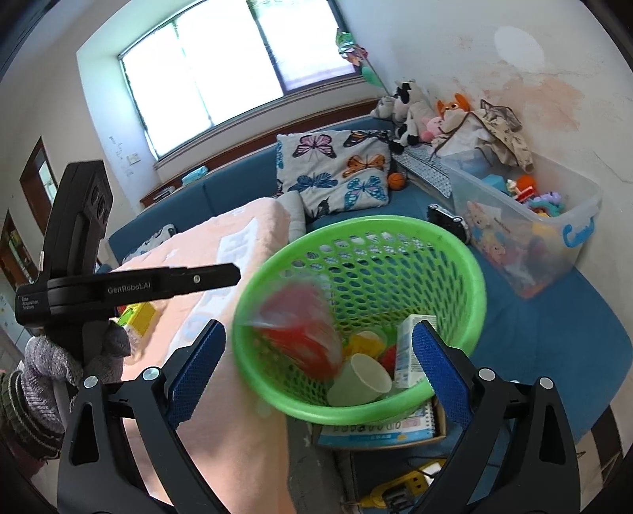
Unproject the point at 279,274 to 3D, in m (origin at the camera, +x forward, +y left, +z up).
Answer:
(0.327, 0.053, -0.027)

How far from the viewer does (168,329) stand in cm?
30.3

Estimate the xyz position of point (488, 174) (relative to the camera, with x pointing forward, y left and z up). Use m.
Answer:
(0.605, -0.536, 0.254)

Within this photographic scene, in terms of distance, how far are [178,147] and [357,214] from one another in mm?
1803

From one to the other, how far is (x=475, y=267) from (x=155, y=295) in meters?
0.258

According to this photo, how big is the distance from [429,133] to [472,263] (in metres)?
0.914

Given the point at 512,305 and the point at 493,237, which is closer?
the point at 512,305

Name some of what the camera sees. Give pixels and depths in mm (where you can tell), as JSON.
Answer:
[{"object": "booklet", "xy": [379, 426]}, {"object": "small carton", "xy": [408, 352]}, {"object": "blurred wrapper", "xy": [300, 328]}, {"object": "paper cup", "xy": [362, 381]}, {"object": "blanket", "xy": [222, 316]}, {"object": "butterfly pillow", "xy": [332, 174], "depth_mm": 1122}]

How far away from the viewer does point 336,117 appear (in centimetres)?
139.8

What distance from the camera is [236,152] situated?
145.7 cm

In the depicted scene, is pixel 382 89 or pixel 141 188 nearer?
pixel 382 89

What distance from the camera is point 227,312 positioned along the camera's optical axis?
0.293 metres

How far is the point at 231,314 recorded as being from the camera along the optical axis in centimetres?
28.8

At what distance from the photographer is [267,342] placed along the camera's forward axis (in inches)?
9.87

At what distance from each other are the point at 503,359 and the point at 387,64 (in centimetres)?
157.4

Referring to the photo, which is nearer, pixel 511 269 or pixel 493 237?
pixel 511 269

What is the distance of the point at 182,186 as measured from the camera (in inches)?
56.54

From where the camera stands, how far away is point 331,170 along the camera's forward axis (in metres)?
1.122
